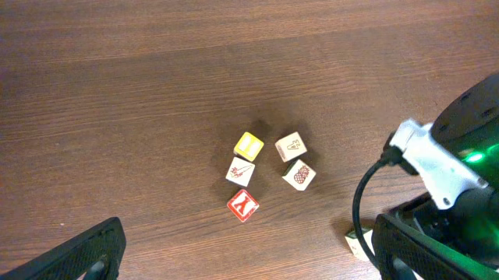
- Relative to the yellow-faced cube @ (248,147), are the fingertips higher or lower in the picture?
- The fingertips are lower in the picture.
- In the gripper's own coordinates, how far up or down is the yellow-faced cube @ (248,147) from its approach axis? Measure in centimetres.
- Go 8.5 cm down.
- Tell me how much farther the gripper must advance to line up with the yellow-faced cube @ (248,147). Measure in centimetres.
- The yellow-faced cube @ (248,147): 22.8 cm.
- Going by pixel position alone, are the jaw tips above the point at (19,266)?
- Yes.
